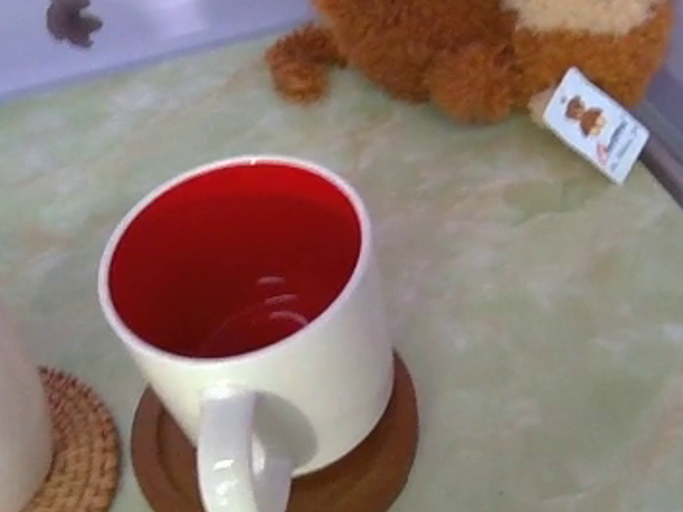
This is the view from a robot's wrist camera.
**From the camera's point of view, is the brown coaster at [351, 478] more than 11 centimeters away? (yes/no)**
Yes.

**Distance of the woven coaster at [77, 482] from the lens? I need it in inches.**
Looks like 11.2 inches.

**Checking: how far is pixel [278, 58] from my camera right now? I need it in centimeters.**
Looks like 44.4 centimeters.

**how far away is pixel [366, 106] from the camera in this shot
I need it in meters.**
I'd say 0.432 meters.

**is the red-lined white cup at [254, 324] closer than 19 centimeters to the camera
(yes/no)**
No.

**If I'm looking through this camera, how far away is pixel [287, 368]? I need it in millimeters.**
Close to 214 millimeters.

